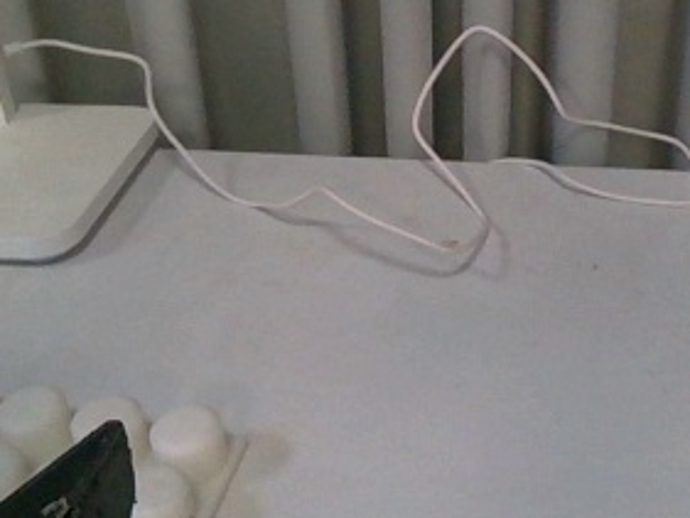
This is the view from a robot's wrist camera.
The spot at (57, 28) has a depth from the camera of 0.653 metres.
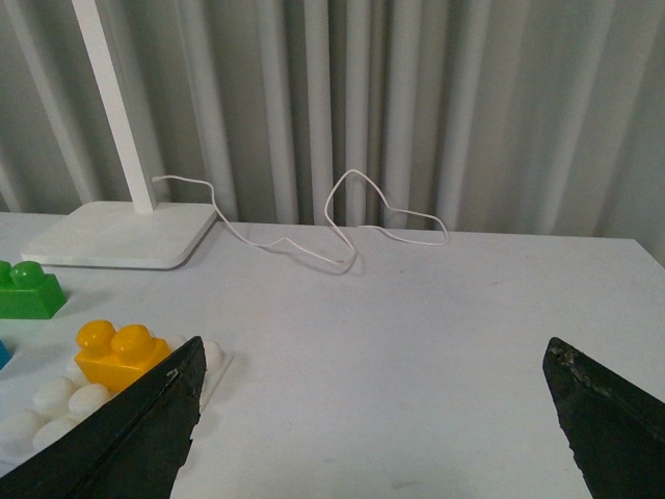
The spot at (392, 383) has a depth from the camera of 0.347 metres.
